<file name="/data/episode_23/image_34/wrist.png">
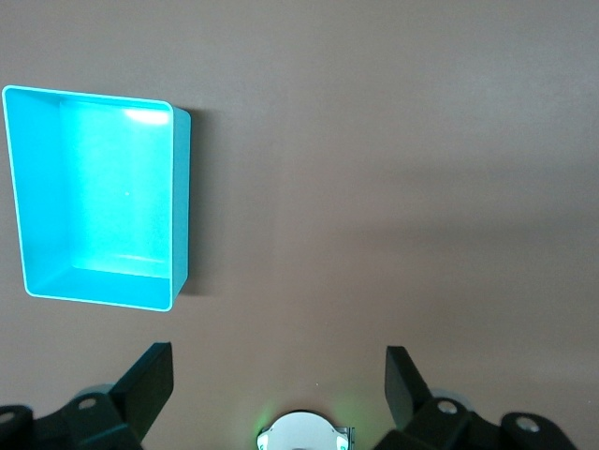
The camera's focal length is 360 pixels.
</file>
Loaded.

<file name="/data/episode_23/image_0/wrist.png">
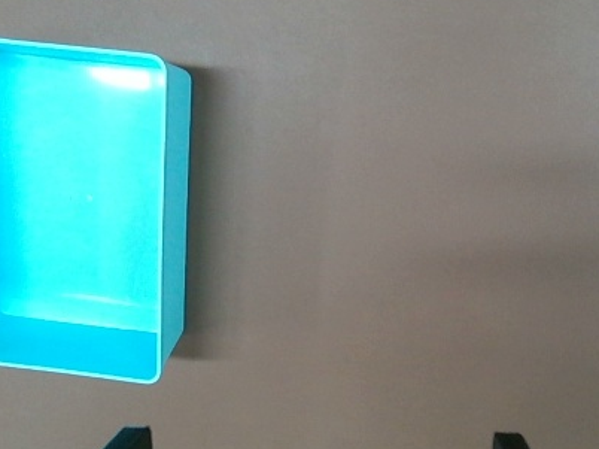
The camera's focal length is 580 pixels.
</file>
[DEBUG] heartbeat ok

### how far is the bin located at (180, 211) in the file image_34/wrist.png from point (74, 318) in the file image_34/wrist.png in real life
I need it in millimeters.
343 mm

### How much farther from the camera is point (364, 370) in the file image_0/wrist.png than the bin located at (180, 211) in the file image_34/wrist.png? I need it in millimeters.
89 mm

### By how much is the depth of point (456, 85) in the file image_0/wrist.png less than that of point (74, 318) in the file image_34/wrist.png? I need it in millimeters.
111 mm

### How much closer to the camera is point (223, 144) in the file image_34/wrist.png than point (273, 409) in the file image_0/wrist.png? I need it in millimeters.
94 mm

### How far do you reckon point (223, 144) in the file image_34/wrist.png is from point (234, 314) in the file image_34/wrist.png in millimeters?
315 mm

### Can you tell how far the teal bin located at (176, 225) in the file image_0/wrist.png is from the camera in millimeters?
619 mm

